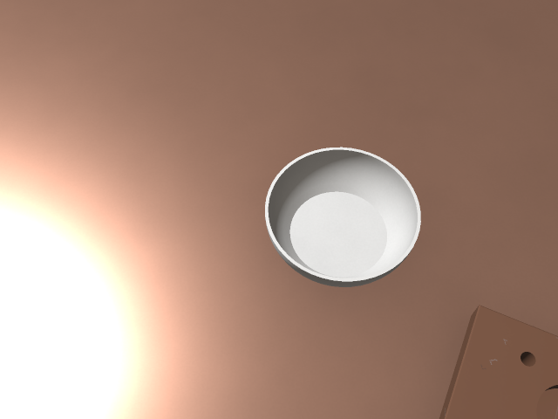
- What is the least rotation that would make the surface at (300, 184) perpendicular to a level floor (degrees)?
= 34
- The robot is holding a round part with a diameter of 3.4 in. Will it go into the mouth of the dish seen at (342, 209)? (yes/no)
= No
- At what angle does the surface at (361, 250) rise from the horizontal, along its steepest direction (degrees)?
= 0
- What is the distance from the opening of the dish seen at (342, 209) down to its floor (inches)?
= 0.7
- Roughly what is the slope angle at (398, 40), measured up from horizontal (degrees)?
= 0
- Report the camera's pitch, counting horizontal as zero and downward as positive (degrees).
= 59
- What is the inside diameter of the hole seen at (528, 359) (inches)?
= 0.2
